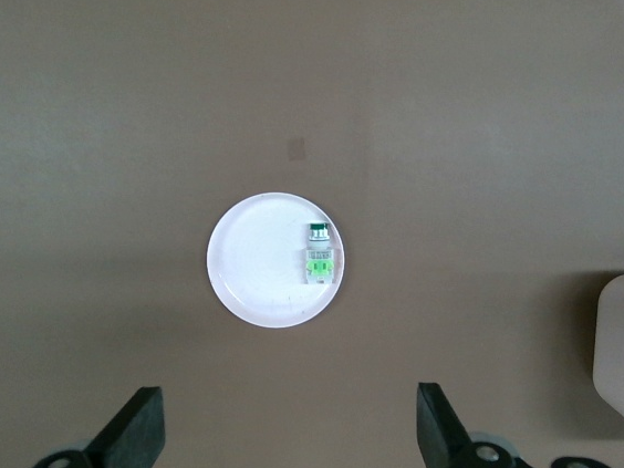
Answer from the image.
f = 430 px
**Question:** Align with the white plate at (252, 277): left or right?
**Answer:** left

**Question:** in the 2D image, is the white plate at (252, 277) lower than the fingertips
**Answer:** no

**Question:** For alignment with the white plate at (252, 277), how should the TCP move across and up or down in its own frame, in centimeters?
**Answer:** left: 8.3 centimeters; down: 3.8 centimeters

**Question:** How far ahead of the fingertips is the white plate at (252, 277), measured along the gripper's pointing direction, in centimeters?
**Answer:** 42.8 centimeters

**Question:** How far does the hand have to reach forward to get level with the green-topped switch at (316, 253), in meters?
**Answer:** 0.405 meters

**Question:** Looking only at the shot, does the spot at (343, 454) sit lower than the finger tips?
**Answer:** yes

